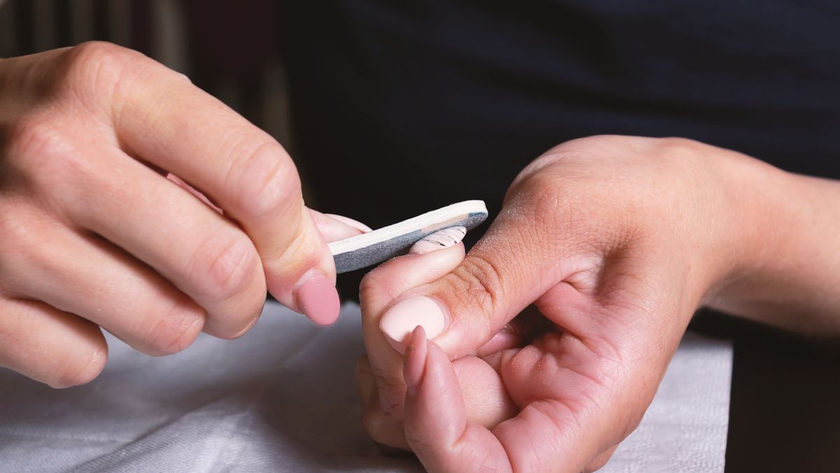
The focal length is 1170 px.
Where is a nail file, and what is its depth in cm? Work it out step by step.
Pixel: (404, 235)
Opposite edges: (335, 259), (484, 205)
Span in the image = √((484 − 335)² + (259 − 205)²) = 158 px
Real span ≈ 3.9 cm
Distance from the camera = focal length × real span / span in the image = 1170 × 3.9 / 158 = 28.9 cm
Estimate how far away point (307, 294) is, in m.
0.270
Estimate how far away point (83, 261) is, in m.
0.253
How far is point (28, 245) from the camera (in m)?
0.249
